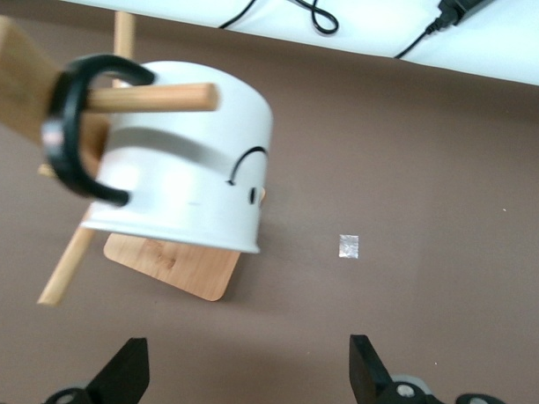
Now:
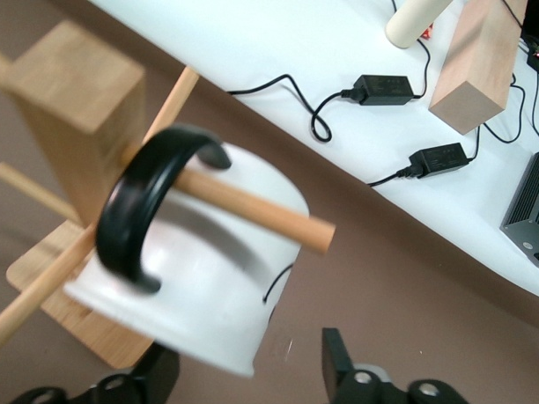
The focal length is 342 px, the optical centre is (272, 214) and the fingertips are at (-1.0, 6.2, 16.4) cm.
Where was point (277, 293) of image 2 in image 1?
[250, 175]
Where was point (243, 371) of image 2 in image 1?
[243, 248]
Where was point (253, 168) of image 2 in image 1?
[175, 71]
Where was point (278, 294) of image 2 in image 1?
[253, 176]
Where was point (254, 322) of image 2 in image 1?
[226, 203]
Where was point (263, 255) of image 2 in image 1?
[209, 142]
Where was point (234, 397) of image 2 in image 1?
[319, 299]
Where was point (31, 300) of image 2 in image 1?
[73, 246]
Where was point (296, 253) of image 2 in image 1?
[262, 135]
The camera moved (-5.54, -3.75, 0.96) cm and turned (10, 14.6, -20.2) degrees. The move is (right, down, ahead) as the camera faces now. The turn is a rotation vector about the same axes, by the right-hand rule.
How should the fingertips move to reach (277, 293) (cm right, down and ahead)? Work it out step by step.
Match in image 1: (250, 175)
Lens distortion: small
Without the rotation = (250, 175) rotated by (-10, -14.6, 20.2) degrees = (166, 212)
Disparity in x = 166 − 277 = -111 px
Pixels from centre = 166 − 272 = -106 px
Depth = (focal length × move right − pixels from centre × move ahead) ÷ disparity = (342 × (-5.54) − (-106) × 0.96) ÷ (-111) = (-1894.68 − (-101.76)) ÷ (-111) = -1792.92 ÷ (-111) = 16.2 cm
Right of the camera = (x − centre x) × depth ÷ focal length = (277 − 272) × 16.2 ÷ 342 = 0.2 cm
Down from the camera = (y − centre y) × depth ÷ focal length = (293 − 214) × 16.2 ÷ 342 = 3.7 cm
Offset = (right, down, depth) − fingertips = (0.2, 3.7, 16.2) − (-1.0, 6.2, 16.4) = (1.2, -2.5, -0.2) cm
Is that point where the fingertips would close? no
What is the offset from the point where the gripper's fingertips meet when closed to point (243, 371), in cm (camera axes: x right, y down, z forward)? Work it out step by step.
Match in image 1: (243, 248)
Lens distortion: small
Without the rotation = (243, 248) rotated by (-10, -14.6, 20.2) degrees = (128, 283)
Disparity in x = 128 − 243 = -115 px
Pixels from centre = 128 − 272 = -144 px
Depth = (focal length × move right − pixels from centre × move ahead) ÷ disparity = (342 × (-5.54) − (-144) × 0.96) ÷ (-115) = (-1894.68 − (-138.24)) ÷ (-115) = -1756.44 ÷ (-115) = 15.3 cm
Right of the camera = (x − centre x) × depth ÷ focal length = (243 − 272) × 15.3 ÷ 342 = -1.3 cm
Down from the camera = (y − centre y) × depth ÷ focal length = (371 − 214) × 15.3 ÷ 342 = 7.0 cm
Offset = (right, down, depth) − fingertips = (-1.3, 7.0, 15.3) − (-1.0, 6.2, 16.4) = (-0.3, 0.8, -1.1) cm
Is that point where the fingertips would close? yes
